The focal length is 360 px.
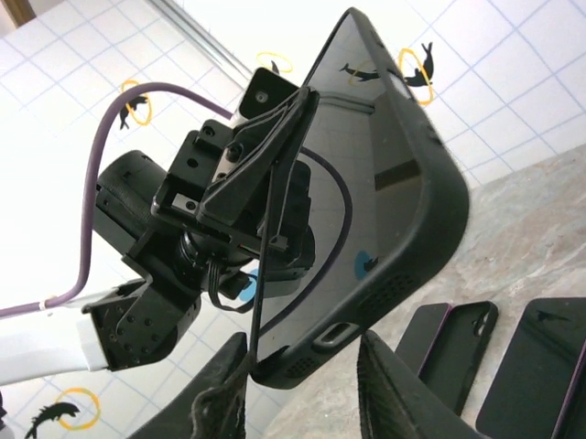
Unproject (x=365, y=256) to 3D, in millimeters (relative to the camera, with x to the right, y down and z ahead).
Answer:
(14, 8, 74)

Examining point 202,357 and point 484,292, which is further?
point 202,357

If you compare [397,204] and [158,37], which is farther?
[158,37]

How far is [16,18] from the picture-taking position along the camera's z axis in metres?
1.857

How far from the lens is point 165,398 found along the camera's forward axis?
2.274 feet

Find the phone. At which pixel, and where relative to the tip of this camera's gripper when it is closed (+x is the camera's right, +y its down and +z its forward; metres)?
[385,155], offset (0.018, -0.049, -0.015)

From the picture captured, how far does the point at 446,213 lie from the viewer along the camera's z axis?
0.060 meters

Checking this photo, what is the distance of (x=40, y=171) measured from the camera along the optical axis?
714mm

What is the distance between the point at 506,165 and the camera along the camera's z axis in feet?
2.074

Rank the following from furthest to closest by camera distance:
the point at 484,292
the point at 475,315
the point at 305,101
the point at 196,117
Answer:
1. the point at 196,117
2. the point at 484,292
3. the point at 475,315
4. the point at 305,101

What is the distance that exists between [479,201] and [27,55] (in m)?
0.962

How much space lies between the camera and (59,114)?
74.9 cm

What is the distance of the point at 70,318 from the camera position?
276 millimetres

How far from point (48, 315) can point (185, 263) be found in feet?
0.424

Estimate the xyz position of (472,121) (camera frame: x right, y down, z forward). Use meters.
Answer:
(0.302, -0.170, 0.612)

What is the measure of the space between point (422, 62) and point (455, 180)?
2.016 feet

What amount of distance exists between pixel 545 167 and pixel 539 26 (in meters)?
0.204

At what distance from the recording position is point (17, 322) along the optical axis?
28.9 centimetres
